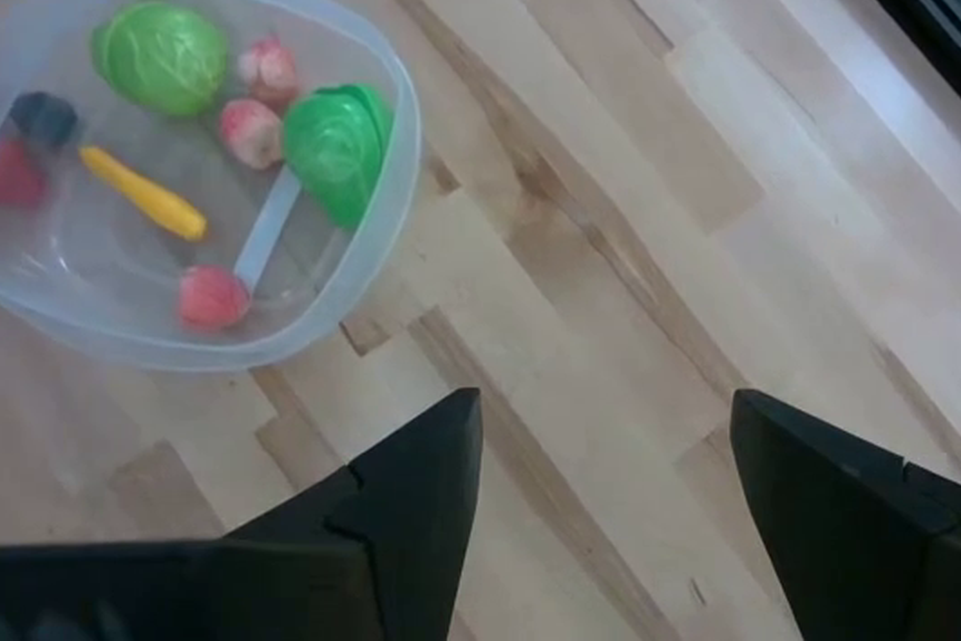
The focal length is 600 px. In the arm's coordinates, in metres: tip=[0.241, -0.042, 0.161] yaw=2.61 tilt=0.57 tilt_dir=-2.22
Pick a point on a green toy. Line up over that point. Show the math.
Green toy: pixel (158, 46)
Going straight down, the gripper lands at: (561, 433)
Error right in the picture ≈ -0.177 m
Error up in the picture ≈ 0.159 m
Picture right, in the arm's axes = (cos(yaw), sin(yaw)) = (cos(2.61), sin(2.61)) = (-0.862, 0.507)
Picture up, in the arm's axes = (-sin(yaw), cos(yaw)) = (-0.507, -0.862)
Move = error right × picture right + error up × picture up = -0.177 × (-0.862, 0.507) + 0.159 × (-0.507, -0.862) = (0.072, -0.227) m
Goal = tip + move = (0.241, -0.042) + (0.072, -0.227) = (0.313, -0.269) m
Length of the move = √(0.072² + (-0.227)²) = 0.238 m
Lined up to begin with (within 0.02 m)? 0.238 ≥ 0.02, so no
